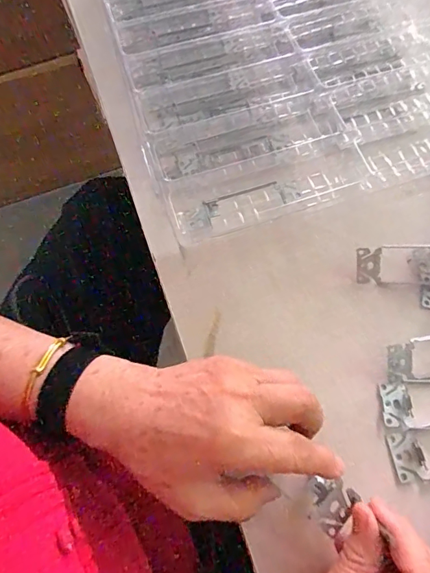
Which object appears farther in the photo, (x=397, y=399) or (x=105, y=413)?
(x=397, y=399)

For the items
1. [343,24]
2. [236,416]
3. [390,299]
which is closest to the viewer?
[236,416]

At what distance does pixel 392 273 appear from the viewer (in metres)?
0.370

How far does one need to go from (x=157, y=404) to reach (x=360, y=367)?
0.171m

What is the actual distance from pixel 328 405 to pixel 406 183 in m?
0.220

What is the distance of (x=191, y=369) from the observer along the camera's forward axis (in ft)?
0.993

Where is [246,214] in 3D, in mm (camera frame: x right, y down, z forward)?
(28, -65, 369)

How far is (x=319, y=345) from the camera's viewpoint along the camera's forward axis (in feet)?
1.176

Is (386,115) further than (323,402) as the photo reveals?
Yes

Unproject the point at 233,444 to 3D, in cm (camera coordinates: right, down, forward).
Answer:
(1.1, 9.0, 25.8)

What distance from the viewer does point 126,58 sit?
16.15 inches

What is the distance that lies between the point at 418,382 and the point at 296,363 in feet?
0.319

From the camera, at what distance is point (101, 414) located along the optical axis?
0.935ft

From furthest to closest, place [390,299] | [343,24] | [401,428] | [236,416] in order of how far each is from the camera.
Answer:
[343,24] → [390,299] → [401,428] → [236,416]

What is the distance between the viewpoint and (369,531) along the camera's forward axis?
0.264 meters

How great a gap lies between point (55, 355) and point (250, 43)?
36.2 centimetres

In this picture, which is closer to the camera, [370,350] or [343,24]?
[370,350]

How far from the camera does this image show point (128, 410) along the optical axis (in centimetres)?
28.2

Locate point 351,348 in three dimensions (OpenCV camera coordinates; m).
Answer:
(0.115, 0.051, 0.356)

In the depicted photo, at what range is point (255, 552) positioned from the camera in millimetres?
313

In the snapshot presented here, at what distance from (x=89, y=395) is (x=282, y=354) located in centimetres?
15.3

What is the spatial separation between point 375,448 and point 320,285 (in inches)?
5.27

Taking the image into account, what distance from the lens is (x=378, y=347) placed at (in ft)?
1.162
